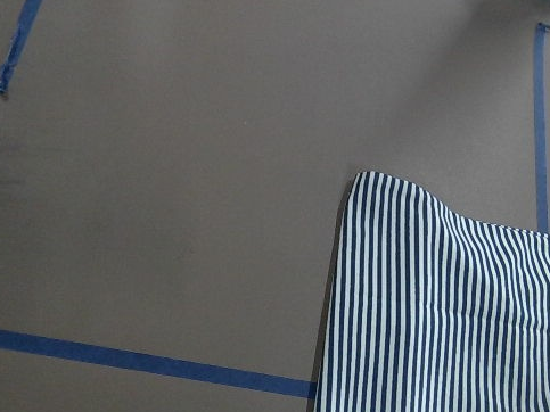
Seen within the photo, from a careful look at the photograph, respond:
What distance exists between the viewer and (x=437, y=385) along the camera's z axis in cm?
33.6

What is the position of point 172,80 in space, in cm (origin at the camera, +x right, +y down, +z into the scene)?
(-7.2, -8.8, 38.2)

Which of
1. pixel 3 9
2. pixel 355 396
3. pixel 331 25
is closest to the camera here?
pixel 355 396

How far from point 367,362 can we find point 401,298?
0.162 ft

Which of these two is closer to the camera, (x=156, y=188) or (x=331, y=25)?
(x=156, y=188)

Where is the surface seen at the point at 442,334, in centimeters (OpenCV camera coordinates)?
(11.3, 8.6, 34.9)

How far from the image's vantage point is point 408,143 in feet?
1.323

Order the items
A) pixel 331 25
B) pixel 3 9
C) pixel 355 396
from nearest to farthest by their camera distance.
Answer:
pixel 355 396
pixel 3 9
pixel 331 25

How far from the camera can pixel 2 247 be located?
319 millimetres

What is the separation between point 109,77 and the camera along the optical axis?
0.373 meters

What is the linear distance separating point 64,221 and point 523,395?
320mm

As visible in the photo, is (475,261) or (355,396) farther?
(475,261)

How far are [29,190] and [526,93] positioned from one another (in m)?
0.390

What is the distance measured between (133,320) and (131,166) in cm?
10.1

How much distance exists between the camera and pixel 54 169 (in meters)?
0.343

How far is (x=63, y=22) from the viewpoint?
38.2cm

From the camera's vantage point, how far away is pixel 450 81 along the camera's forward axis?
17.02 inches

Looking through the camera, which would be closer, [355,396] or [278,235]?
[355,396]

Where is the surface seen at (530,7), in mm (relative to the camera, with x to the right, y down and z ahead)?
(233, -182, 481)

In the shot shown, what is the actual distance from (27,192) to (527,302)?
343mm

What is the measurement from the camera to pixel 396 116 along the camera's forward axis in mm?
410

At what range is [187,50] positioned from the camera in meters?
0.393

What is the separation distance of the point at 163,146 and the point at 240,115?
0.196ft
